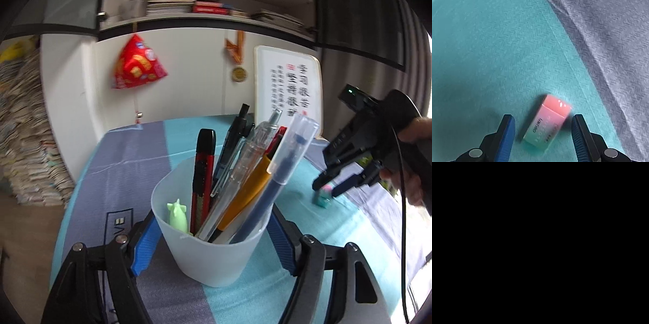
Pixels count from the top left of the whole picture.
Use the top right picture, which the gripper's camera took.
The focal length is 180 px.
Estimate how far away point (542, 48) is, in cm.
13.9
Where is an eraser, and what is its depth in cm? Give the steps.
Position in the image: (547, 126)
Opposite edges: (534, 116), (560, 129)
Span in the image = √((560 - 534)² + (129 - 116)²) = 29 px
True span ≈ 2.1 cm
Distance from the camera = focal length · true span / span in the image = 180 · 2.1 / 29 = 13.0 cm
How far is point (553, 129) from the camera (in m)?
0.121
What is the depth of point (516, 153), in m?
0.139
